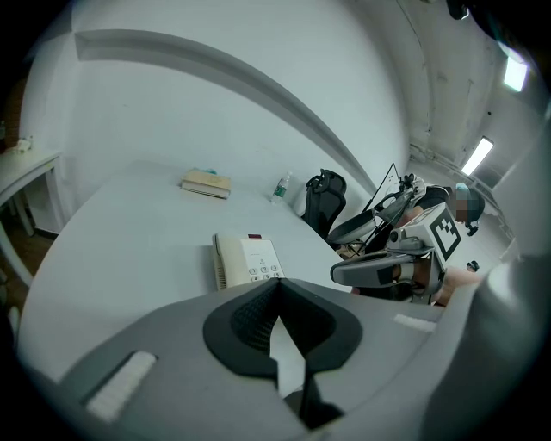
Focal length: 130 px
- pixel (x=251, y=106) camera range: 0.730 m
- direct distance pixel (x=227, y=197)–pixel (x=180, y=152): 0.487 m
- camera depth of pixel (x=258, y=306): 0.076 m
